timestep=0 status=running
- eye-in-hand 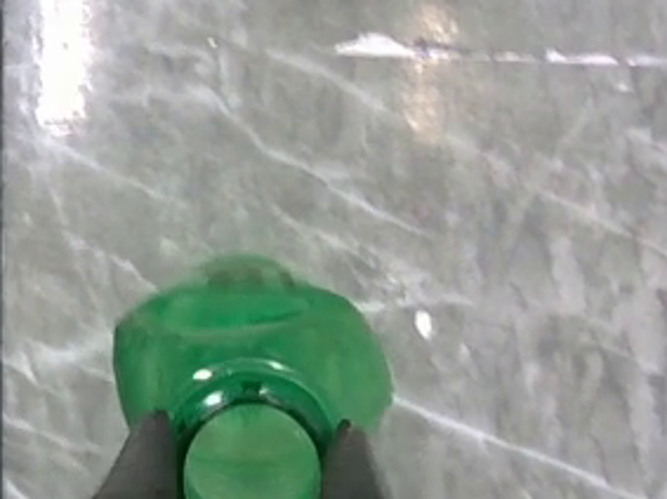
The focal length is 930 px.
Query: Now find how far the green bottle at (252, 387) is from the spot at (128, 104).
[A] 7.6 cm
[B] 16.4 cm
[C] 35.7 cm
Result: B
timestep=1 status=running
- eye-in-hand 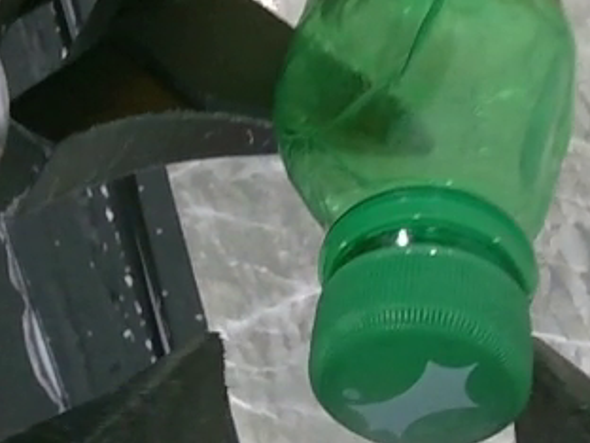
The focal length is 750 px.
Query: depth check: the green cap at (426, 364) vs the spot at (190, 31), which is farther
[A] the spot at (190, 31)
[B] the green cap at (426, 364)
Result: A
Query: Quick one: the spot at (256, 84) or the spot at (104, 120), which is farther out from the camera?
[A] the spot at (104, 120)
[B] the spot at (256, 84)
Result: B
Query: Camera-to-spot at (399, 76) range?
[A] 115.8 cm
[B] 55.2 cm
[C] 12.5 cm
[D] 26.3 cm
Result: C
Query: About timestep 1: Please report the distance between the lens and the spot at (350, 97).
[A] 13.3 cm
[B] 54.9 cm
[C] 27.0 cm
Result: A
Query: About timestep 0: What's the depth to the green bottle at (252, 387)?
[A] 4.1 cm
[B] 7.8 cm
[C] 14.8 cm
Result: C
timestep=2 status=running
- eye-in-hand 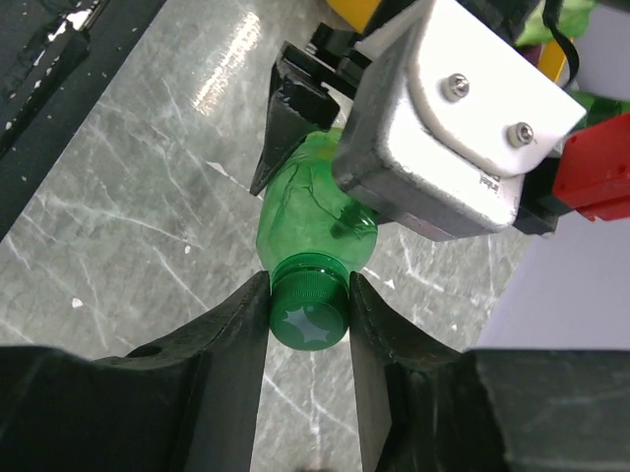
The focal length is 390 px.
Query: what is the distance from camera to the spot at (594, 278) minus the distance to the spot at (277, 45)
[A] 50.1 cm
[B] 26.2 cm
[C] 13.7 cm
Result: B
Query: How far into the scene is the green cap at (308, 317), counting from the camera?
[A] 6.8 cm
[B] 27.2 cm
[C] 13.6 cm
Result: C
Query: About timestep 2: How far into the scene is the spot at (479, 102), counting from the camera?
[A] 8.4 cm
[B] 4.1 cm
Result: A
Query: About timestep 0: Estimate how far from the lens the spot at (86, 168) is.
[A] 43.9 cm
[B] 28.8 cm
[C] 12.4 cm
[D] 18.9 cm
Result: B
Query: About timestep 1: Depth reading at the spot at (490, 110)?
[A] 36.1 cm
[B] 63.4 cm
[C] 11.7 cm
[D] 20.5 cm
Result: C
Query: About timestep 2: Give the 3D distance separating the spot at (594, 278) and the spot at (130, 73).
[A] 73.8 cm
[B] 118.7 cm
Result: A
